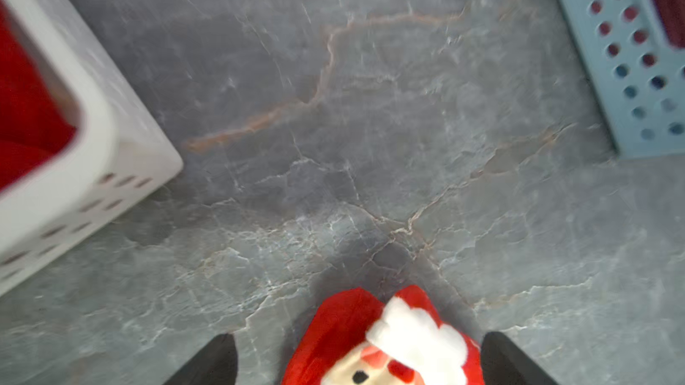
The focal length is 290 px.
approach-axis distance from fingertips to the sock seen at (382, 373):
2.1 centimetres
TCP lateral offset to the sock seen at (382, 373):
1.4 centimetres right
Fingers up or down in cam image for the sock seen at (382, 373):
down
